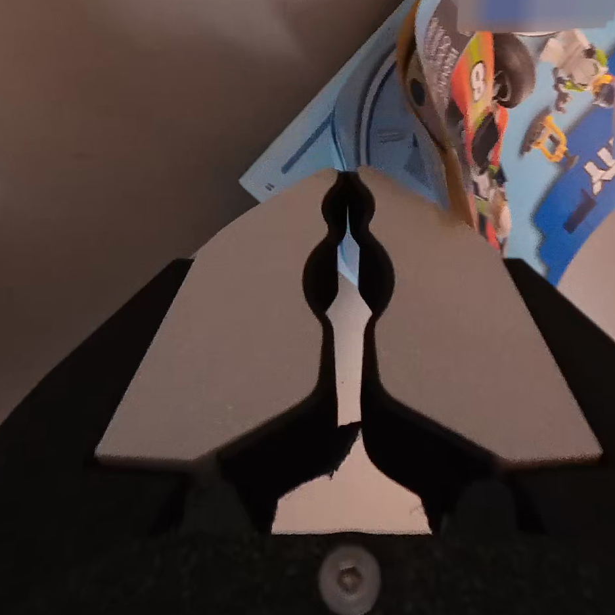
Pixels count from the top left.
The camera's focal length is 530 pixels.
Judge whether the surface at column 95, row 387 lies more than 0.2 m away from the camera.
No
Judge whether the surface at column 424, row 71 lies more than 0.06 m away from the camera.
Yes
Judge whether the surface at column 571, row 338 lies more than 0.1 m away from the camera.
No
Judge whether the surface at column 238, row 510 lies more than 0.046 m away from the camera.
Yes
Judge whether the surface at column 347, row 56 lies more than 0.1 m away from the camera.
Yes
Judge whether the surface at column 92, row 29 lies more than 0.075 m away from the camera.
Yes
